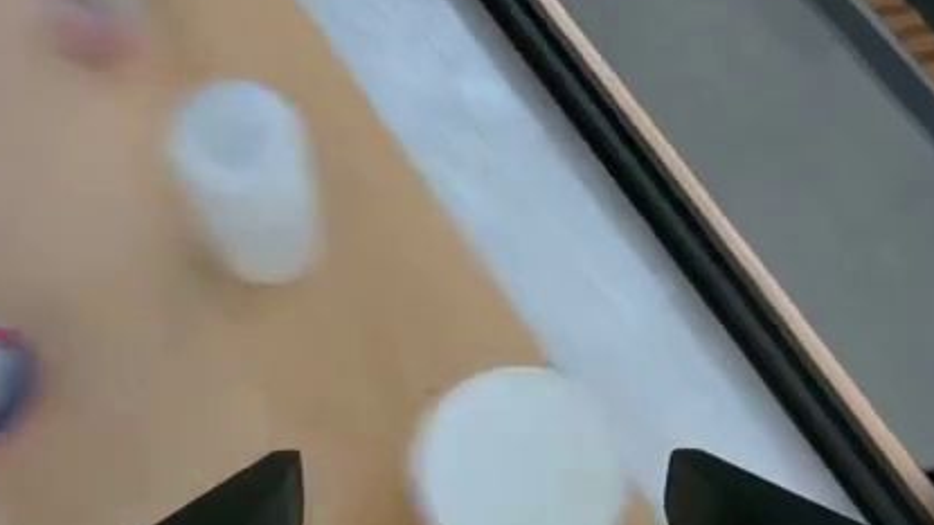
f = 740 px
For pointing at the white-capped translucent bottle seen at (x=241, y=156), the required shift in the wrist image is up.
The along-axis distance from the fingertips to the white-capped translucent bottle seen at (x=241, y=156) works out to 8.2 centimetres.
